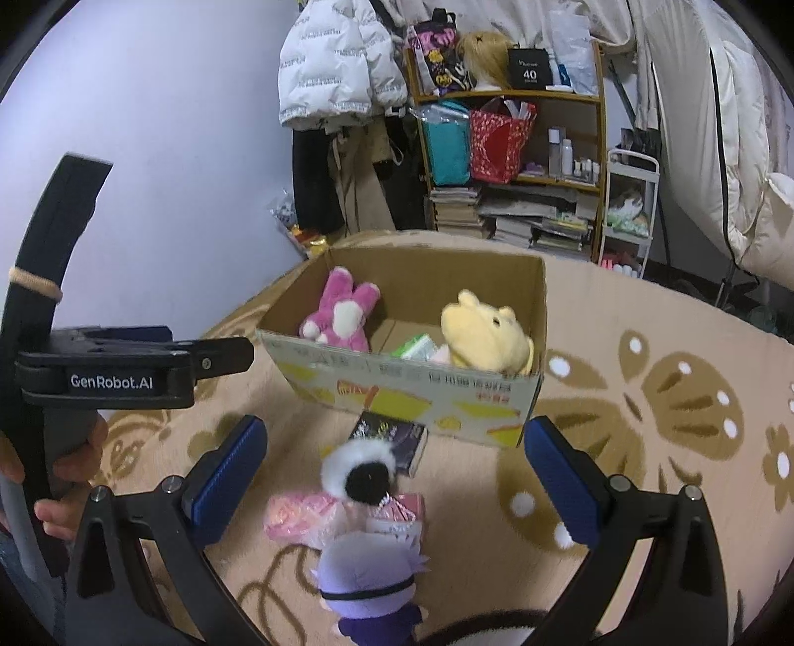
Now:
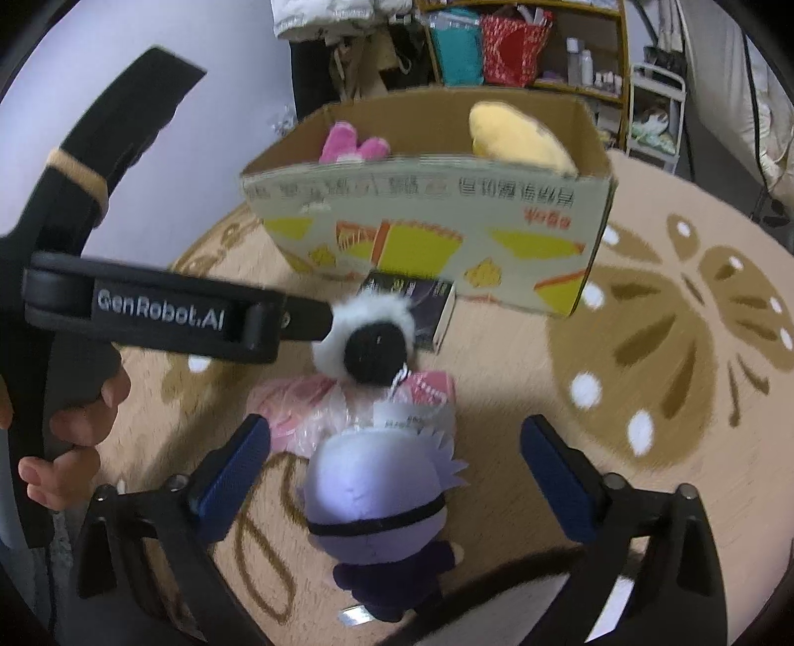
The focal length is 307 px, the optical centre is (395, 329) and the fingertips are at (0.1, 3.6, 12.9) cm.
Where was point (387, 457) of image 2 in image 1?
[375, 552]
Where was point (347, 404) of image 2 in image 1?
[347, 516]
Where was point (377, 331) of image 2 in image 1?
[369, 469]
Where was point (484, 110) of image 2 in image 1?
[453, 312]
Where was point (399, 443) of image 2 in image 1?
[383, 543]
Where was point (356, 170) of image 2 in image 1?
[354, 355]
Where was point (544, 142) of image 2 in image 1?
[497, 336]
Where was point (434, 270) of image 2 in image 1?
[411, 417]
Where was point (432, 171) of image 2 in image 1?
[410, 367]
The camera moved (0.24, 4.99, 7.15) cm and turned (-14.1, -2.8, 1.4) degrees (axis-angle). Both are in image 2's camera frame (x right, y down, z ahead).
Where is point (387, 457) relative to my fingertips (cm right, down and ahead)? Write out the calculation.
In image 1: (375, 552)
Lens distortion: too large to triangulate
Estimated depth ≈ 12.2 cm
Right of the camera ≈ -0.3 cm
Down from the camera ≈ 5.4 cm
Offset = (right, down, depth) − fingertips = (-0.3, 5.4, 12.2) − (0.1, 3.6, 12.9) = (-0.4, 1.8, -0.7) cm
Would closing now pinch that exact spot? maybe
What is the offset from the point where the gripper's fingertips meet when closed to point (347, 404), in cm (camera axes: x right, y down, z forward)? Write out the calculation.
In image 1: (347, 516)
Lens distortion: too large to triangulate
Estimated depth ≈ 16.2 cm
Right of the camera = (x − centre x) × depth ÷ focal length = (347 − 395) × 16.2 ÷ 307 = -2.5 cm
Down from the camera = (y − centre y) × depth ÷ focal length = (404 − 329) × 16.2 ÷ 307 = 4.0 cm
Offset = (right, down, depth) − fingertips = (-2.5, 4.0, 16.2) − (0.1, 3.6, 12.9) = (-2.6, 0.4, 3.3) cm
Would closing now pinch that exact spot? no
